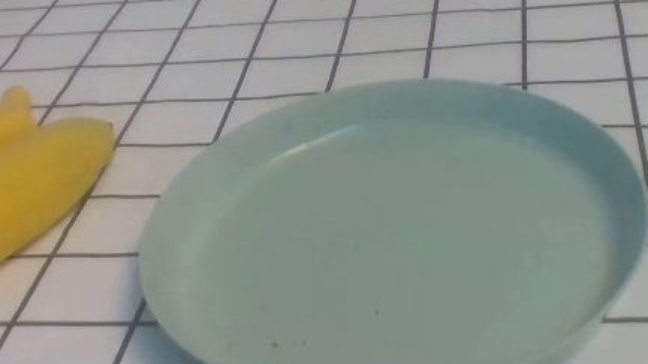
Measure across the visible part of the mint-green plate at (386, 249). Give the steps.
Physical span ≈ 18.5 cm
Edges: (145, 290), (647, 207)
Apparent span = sqrt((647 - 145)^2 + (290 - 207)^2) = 509 px
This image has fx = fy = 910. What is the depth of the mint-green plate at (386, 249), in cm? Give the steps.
Depth = focal length * physical span / apparent span = 910 * 18.5 / 509 = 33.1 cm
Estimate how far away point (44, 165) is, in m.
0.380
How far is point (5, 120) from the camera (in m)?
0.417
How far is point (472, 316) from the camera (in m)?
0.321
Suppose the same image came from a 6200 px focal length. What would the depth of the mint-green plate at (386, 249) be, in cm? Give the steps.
Depth = focal length * physical span / apparent span = 6200 * 18.5 / 509 = 225.3 cm
